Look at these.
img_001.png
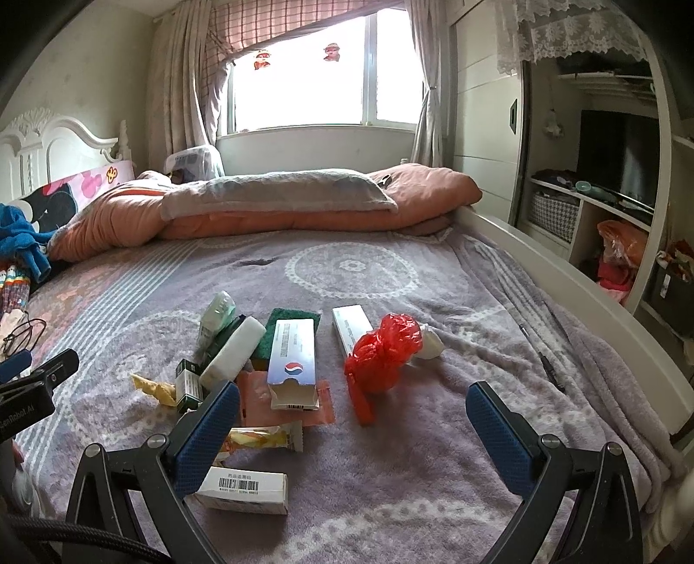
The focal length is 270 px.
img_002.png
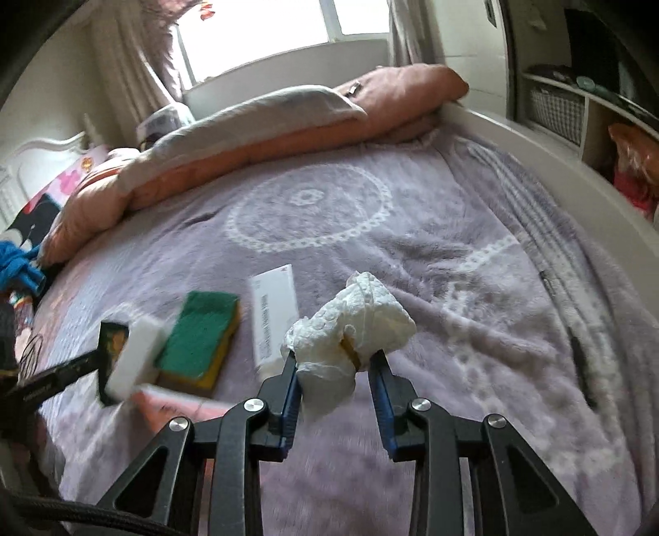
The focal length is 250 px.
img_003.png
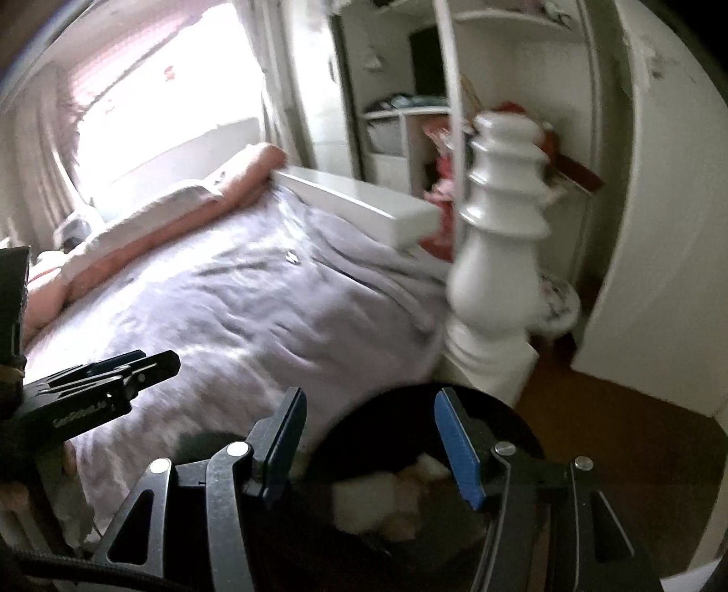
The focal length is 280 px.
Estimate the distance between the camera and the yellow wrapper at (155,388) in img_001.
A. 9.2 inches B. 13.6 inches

A.

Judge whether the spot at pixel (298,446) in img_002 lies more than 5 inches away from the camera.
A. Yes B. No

A.

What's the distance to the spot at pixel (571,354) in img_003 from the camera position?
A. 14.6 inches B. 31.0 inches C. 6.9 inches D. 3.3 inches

B.

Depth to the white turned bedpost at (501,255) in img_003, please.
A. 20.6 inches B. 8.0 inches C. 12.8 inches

B.

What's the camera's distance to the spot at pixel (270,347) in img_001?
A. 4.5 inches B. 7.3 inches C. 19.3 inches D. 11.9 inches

D.

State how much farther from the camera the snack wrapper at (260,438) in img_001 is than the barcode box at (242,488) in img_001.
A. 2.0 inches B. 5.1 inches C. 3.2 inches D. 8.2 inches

A.

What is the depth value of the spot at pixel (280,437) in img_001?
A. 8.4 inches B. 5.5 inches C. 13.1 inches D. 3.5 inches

A.

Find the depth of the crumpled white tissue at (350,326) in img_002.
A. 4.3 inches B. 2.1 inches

A.

